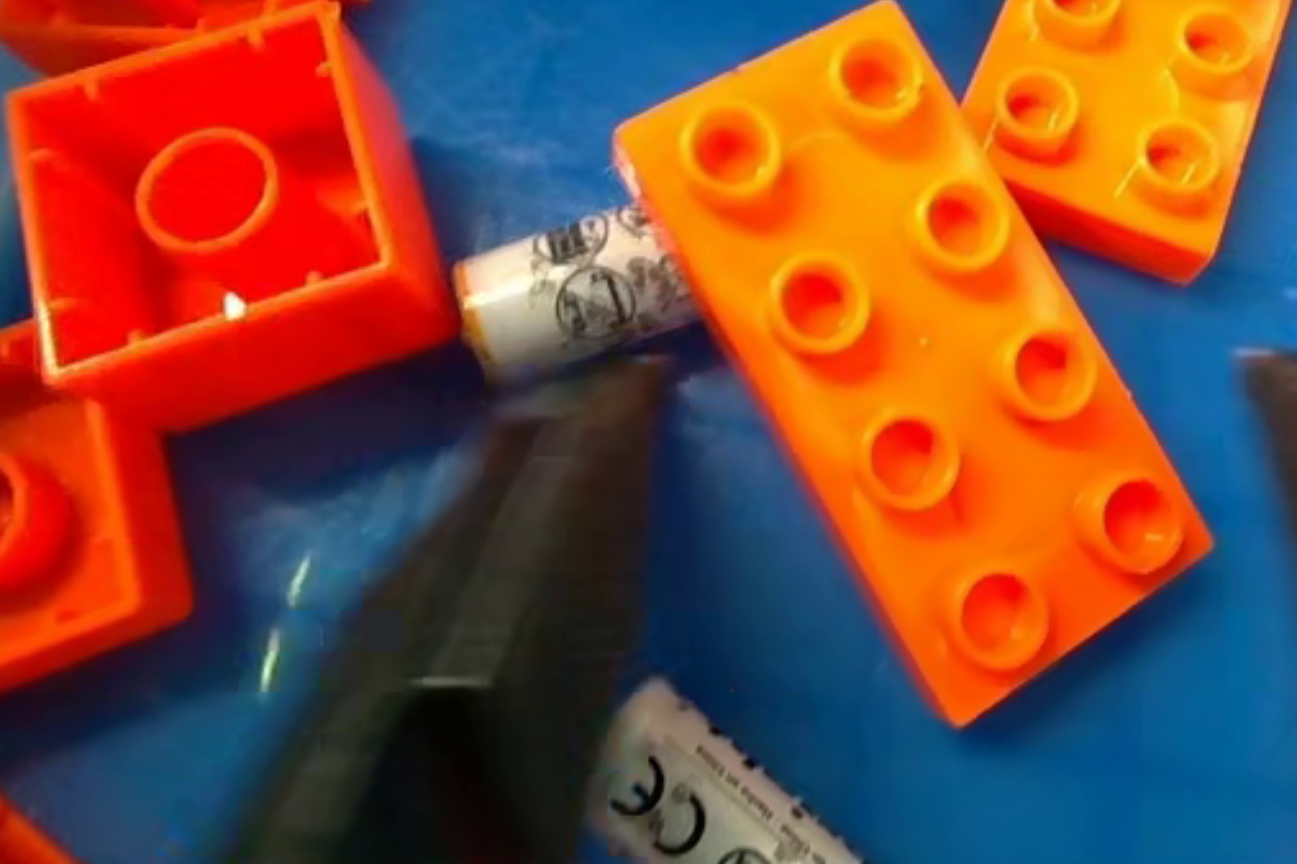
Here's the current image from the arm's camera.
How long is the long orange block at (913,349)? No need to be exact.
6 centimetres
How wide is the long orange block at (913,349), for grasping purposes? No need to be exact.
3 centimetres
